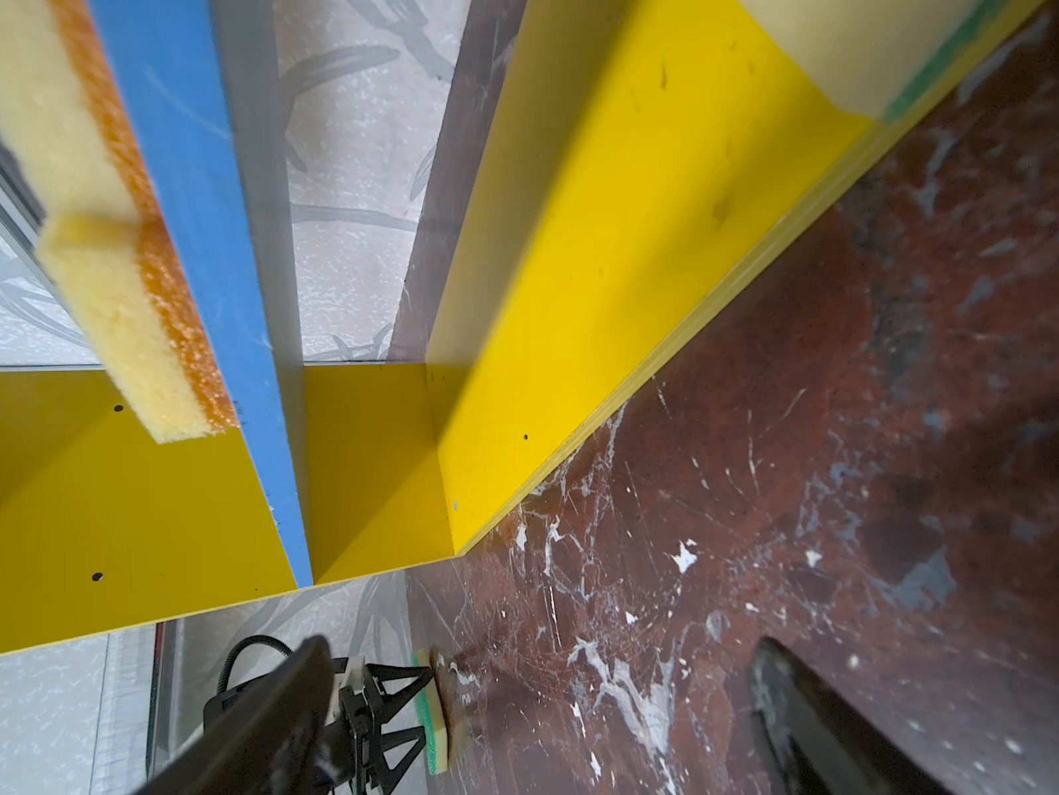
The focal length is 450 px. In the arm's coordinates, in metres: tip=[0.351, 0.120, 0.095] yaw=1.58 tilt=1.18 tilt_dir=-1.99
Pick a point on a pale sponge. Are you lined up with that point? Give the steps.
Pale sponge: pixel (28, 48)
Going straight down, the gripper lands at: (796, 576)
Error right in the picture ≈ -0.007 m
Error up in the picture ≈ 0.099 m
Picture right, in the arm's axes = (cos(yaw), sin(yaw)) = (cos(1.58), sin(1.58)) = (-0.009, 1.000)
Picture up, in the arm's axes = (-sin(yaw), cos(yaw)) = (-1.000, -0.009)
Move = error right × picture right + error up × picture up = -0.007 × (-0.009, 1.000) + 0.099 × (-1.000, -0.009) = (-0.099, -0.008) m
Goal = tip + move = (0.351, 0.120) + (-0.099, -0.008) = (0.252, 0.112) m
Distance to move = √((-0.099)² + (-0.008)²) = 0.099 m
Lined up (within 0.02 m)? 0.099 ≥ 0.02, so no
